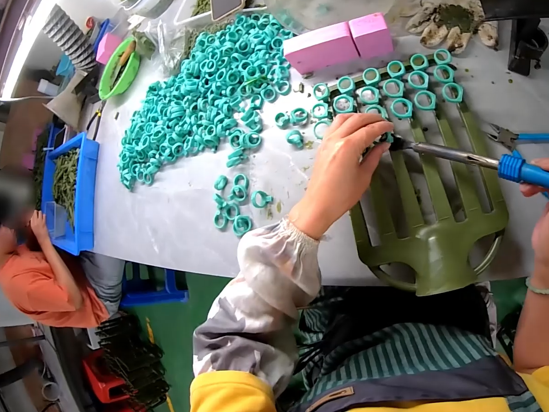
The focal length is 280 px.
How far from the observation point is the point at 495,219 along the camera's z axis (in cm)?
26.1

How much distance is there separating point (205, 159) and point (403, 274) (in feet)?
1.344

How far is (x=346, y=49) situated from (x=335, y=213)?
0.265 m

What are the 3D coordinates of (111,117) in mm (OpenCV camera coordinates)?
(-562, -270, 793)

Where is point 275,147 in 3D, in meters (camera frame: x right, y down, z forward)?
(-0.001, -0.097, 0.467)

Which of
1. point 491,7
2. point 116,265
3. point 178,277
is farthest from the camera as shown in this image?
point 178,277

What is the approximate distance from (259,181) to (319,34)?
258mm

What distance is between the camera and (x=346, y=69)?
41.6 centimetres

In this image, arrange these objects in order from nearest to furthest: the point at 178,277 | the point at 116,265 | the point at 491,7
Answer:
1. the point at 491,7
2. the point at 116,265
3. the point at 178,277

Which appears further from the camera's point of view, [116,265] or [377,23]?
[116,265]

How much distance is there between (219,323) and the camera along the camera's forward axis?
0.315 metres

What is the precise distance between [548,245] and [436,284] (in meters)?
0.135

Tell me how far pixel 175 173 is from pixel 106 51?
2.227ft

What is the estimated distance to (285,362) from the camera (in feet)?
1.031

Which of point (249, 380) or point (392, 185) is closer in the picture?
point (249, 380)

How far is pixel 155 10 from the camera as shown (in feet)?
2.322

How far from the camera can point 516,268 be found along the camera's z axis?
0.878ft

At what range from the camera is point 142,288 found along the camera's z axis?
168.6 cm

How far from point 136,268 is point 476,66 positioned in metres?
1.928

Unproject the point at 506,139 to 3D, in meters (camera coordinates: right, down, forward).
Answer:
(0.313, -0.092, 0.281)

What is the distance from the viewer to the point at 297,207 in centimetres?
31.8

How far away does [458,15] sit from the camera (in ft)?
1.025
